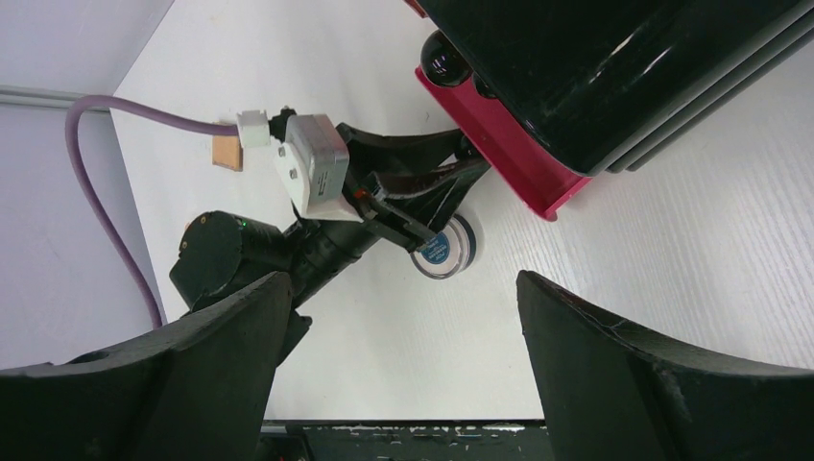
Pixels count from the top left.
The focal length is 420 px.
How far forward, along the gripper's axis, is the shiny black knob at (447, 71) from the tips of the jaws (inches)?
4.9in
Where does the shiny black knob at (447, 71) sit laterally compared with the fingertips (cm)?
Right: 2.4cm
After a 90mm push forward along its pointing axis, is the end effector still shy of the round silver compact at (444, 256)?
Yes
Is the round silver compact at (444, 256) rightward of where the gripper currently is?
Yes
